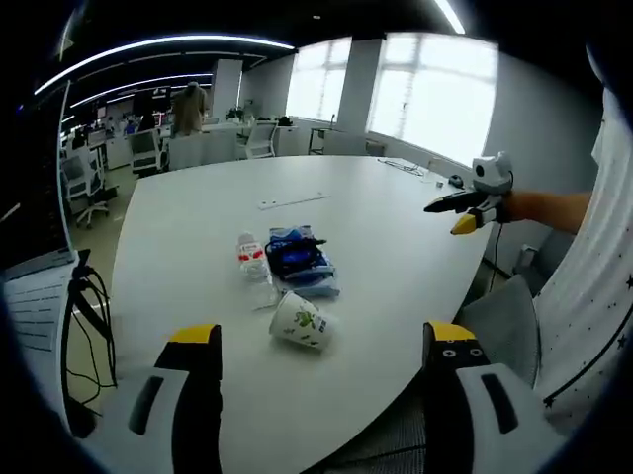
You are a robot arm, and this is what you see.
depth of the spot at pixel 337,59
280.3 centimeters.
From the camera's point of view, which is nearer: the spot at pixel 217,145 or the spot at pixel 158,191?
The spot at pixel 158,191.
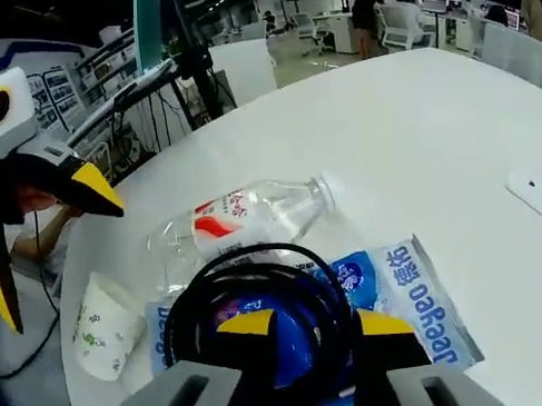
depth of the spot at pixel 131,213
31.4 centimeters.
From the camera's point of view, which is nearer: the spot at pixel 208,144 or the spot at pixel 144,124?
The spot at pixel 208,144.
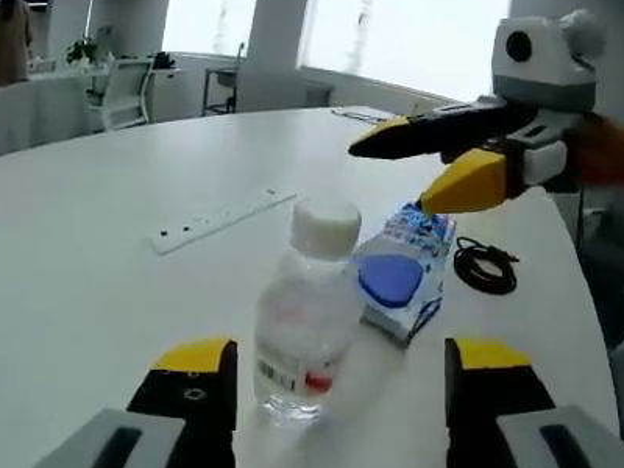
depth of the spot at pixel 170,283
34.2 centimeters.
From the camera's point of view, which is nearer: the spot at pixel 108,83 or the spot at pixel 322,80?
The spot at pixel 108,83.
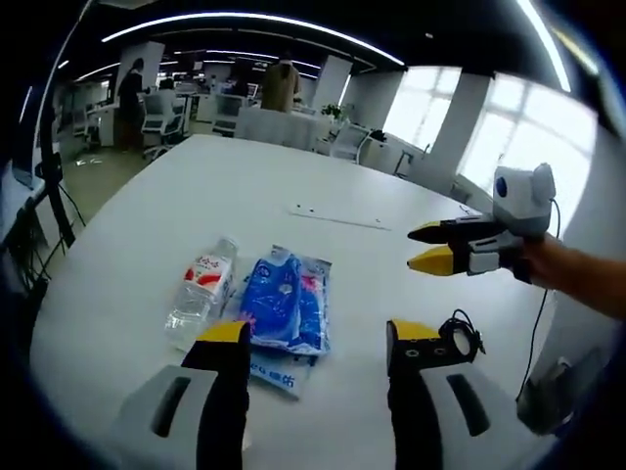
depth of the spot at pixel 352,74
509.9 centimeters.
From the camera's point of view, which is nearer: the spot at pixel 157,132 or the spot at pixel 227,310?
The spot at pixel 227,310.
